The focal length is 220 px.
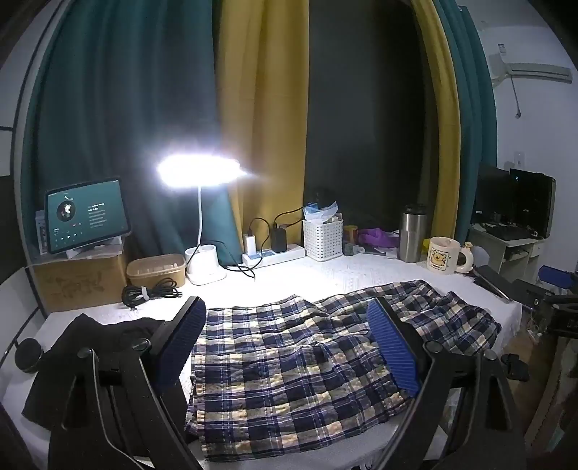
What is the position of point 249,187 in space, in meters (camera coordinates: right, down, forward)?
(-0.108, -0.145, 0.612)

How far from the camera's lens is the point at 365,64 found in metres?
0.663

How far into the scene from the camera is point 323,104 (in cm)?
67.1

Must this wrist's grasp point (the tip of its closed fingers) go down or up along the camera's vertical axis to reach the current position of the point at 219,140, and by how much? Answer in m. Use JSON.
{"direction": "up", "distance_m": 0.259}

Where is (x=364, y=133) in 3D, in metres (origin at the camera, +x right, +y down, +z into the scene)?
(0.297, -0.404, 0.745)

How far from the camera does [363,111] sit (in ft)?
2.370

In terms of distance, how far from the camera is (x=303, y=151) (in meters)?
0.586

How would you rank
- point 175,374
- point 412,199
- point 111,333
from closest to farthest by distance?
point 175,374 < point 111,333 < point 412,199

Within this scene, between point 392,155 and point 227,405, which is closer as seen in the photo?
point 227,405

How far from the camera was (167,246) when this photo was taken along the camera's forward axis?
55.5cm

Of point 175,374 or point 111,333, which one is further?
point 111,333

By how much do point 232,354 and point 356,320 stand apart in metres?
0.217

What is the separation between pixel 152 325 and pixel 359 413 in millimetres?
357

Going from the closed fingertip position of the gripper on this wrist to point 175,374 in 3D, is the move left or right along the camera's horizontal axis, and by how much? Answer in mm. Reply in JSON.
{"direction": "left", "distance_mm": 44}

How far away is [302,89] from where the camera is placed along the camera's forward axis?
1.657 ft

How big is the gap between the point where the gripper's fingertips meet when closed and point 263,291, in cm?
38.5

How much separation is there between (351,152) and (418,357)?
79.9 cm

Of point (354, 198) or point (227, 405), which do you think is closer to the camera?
point (227, 405)

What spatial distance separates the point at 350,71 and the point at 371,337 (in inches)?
35.37

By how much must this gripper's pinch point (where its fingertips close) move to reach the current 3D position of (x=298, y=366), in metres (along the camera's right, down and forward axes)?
(0.013, 0.117, 0.101)

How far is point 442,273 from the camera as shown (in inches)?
19.17

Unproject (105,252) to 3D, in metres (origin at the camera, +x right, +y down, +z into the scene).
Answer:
(-0.392, 0.031, 0.356)

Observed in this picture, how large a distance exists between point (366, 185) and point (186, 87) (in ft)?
2.293

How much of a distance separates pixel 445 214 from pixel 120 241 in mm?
1097

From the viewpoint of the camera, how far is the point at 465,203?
757 millimetres

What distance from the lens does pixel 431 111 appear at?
67.7 centimetres

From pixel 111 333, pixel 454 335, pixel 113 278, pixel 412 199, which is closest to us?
pixel 454 335
